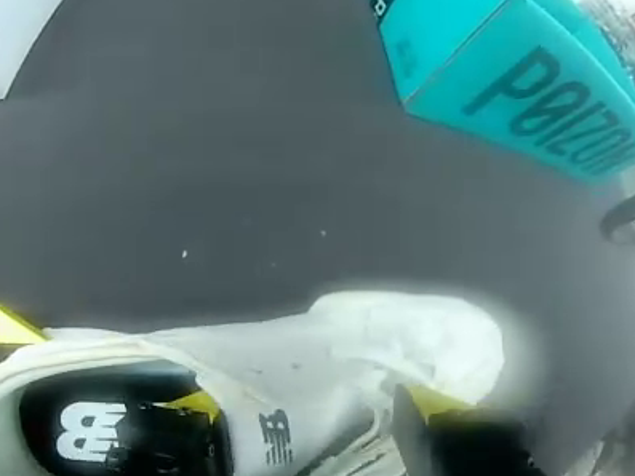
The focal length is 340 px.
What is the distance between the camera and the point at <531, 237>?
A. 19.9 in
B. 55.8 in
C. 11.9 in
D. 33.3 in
C
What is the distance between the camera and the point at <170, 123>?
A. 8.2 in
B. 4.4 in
A
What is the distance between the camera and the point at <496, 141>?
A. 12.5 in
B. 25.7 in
A
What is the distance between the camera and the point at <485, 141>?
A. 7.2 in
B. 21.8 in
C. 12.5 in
C
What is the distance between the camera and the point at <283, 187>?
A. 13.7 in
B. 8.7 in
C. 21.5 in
B
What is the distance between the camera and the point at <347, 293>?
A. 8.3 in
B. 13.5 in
A
